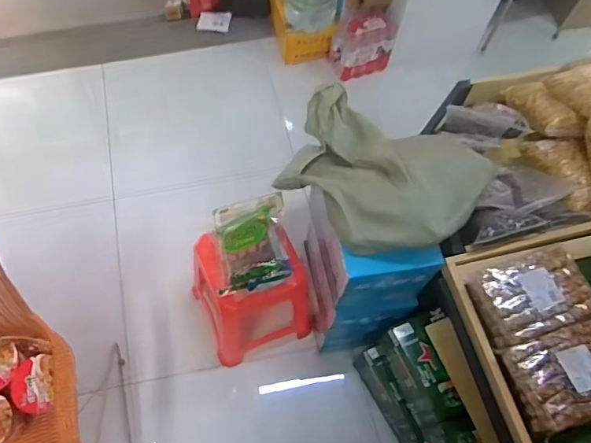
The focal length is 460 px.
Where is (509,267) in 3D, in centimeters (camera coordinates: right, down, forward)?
(44.6, 10.0, 101.1)

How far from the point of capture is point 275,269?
116.5cm

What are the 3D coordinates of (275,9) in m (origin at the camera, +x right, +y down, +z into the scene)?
(-0.108, -1.008, 2.296)

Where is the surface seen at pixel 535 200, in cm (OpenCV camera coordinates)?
(56.2, -4.5, 115.6)

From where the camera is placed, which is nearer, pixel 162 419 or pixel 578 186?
pixel 578 186

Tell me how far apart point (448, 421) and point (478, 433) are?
0.262ft

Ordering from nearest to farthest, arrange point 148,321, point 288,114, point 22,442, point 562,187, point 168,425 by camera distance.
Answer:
1. point 22,442
2. point 562,187
3. point 168,425
4. point 148,321
5. point 288,114

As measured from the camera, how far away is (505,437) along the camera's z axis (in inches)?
38.63

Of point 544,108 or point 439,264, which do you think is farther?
point 544,108

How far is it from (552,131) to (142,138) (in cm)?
155.9

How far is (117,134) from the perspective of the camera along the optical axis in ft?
6.627

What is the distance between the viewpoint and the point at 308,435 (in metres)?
1.455

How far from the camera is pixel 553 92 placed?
1323mm

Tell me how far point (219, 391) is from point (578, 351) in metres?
1.036

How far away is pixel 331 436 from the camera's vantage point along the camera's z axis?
1456 millimetres

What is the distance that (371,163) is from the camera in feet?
3.692

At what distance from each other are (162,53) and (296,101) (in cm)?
74.3

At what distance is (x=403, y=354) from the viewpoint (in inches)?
49.71

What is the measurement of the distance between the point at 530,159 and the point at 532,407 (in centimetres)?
69.7

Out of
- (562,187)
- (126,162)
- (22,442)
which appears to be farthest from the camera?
(126,162)

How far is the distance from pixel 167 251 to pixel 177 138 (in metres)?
0.586

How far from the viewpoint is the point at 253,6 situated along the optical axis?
2.365 m

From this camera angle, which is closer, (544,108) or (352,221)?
(352,221)
